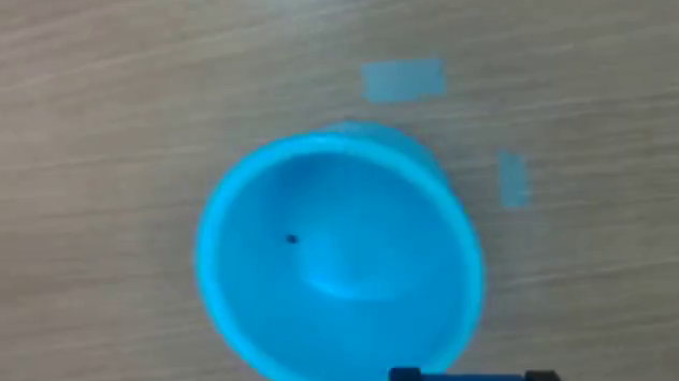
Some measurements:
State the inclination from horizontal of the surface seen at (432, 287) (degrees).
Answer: 83
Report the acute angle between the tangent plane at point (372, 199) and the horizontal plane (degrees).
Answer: 2
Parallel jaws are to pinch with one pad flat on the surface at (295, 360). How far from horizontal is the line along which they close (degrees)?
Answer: 3
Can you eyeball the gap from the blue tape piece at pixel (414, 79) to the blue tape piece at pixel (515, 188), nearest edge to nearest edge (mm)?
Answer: 34
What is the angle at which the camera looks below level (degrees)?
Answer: 71
